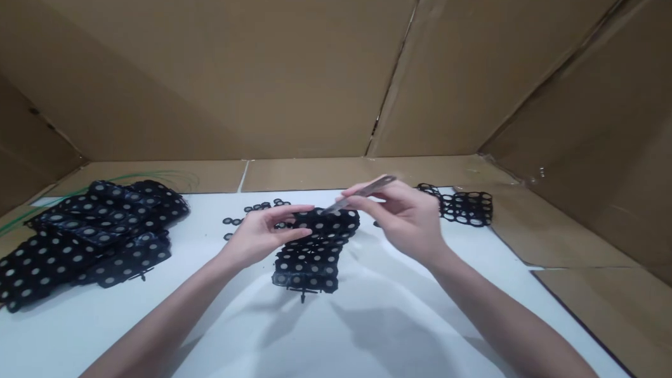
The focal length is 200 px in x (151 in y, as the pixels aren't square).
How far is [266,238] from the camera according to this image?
0.676ft

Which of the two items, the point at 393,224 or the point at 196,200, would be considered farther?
the point at 196,200

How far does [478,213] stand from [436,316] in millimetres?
282

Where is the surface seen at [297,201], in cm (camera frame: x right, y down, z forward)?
(-8.6, 3.6, 43.9)

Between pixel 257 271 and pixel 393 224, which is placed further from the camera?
pixel 257 271

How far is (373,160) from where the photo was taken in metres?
0.607

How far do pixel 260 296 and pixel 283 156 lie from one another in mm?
448

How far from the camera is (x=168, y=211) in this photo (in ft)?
1.086

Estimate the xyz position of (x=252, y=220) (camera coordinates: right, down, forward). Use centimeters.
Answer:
(-9.5, 4.8, 21.6)

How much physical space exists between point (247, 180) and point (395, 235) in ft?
1.352

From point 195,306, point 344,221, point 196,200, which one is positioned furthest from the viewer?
point 196,200

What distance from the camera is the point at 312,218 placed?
25.6cm

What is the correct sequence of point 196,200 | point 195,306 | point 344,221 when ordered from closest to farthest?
1. point 195,306
2. point 344,221
3. point 196,200

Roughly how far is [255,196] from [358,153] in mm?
344

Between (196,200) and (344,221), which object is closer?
(344,221)

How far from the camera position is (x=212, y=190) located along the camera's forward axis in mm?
439

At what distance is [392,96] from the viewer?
485mm

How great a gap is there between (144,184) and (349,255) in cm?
42.1

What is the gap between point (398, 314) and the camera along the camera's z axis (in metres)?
0.283

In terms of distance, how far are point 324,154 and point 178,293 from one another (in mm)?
513

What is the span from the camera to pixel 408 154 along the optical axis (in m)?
0.636

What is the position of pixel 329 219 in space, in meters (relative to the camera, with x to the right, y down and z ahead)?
(-0.010, 0.055, 0.274)

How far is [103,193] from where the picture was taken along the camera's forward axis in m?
0.269
